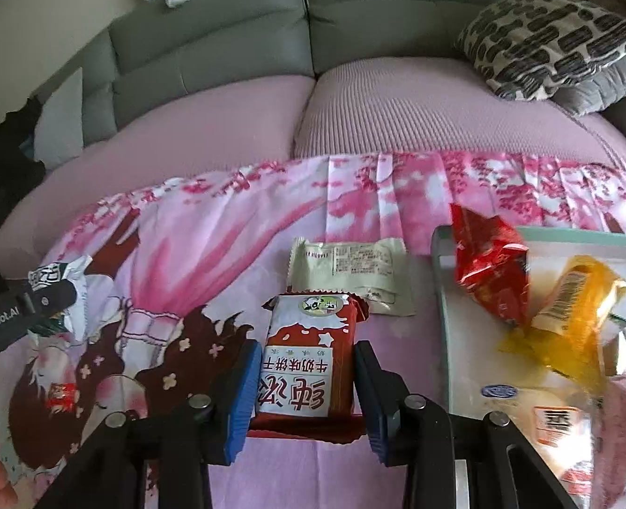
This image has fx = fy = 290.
How much distance separates the camera from the red packet at (486, 263)? Tell me briefly.
Approximately 14.1 cm.
Tell me: the pale tray at (444, 315) or the pink cartoon-print cloth at (214, 240), which is nearer the camera? Tell me briefly.
Should be the pale tray.
Work out how far the point at (251, 93) is from the pink cartoon-print cloth at (214, 240). Answer in a sentence.
I'd say 52.4 cm.
Please identify which of the red-and-white biscuit packet at (308, 357) and the point at (520, 133) is nearest the camera. Tell me briefly.
Going with the red-and-white biscuit packet at (308, 357).
What's the depth to the beige packet at (350, 263)? Answer in a sentence.
The depth is 19.8 cm.
What's the length of the vector from the pale tray at (444, 315) to the beige packet at (350, 263)? Tell me briefly.
Best guess: 7.5 cm.
From the camera's point of view, which is nearer: the point at (159, 182) or the point at (166, 103)? Answer in a sentence.
The point at (159, 182) is the nearer one.
